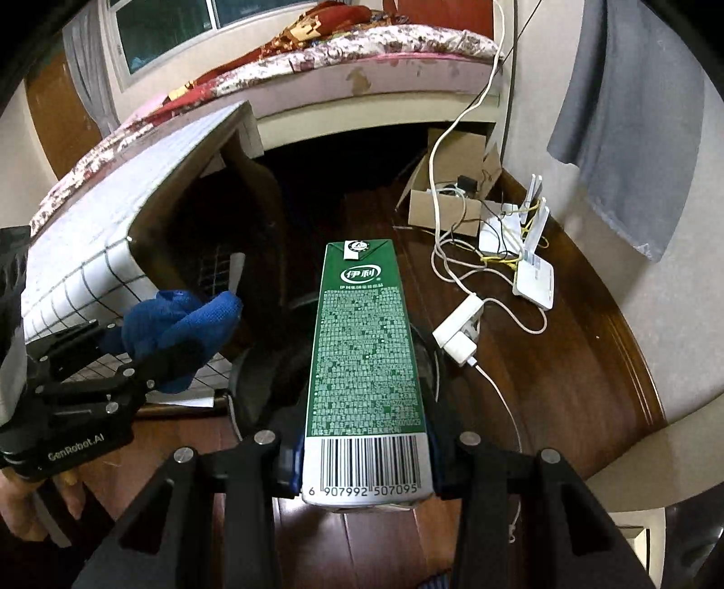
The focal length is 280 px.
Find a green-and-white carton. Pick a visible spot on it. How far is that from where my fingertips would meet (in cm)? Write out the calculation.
Where the fingertips would meet: pixel (367, 388), depth ~ 12.9 cm
Green-and-white carton: pixel (365, 442), depth ~ 7.7 cm
Forward = object depth - fingertip depth = 7.7 - 12.9 = -5.2 cm
Right of the fingertips ~ -0.1 cm
Down from the fingertips ~ 0.3 cm
Distance = sqrt(forward**2 + right**2 + down**2) = sqrt((-5.2)**2 + (-0.1)**2 + 0.3**2) = 5.2 cm
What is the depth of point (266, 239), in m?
0.670
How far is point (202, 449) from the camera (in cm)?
46.0
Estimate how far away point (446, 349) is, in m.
0.496
